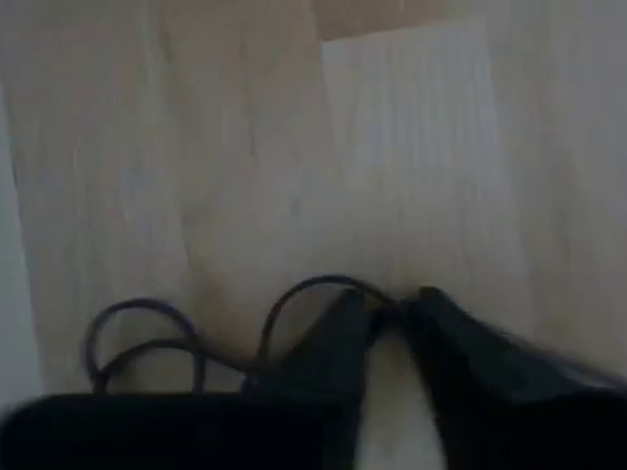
the camera and the surface at (207, 39) less than 4.7 centimeters apart?
No.
When you look at this photo, can you tell me which of the two, the surface at (448, 407) or the surface at (237, 294), is positioned farther away from the camera that took it?
The surface at (237, 294).
depth of the surface at (264, 31)
Measure in centimetres.
9.5 centimeters.
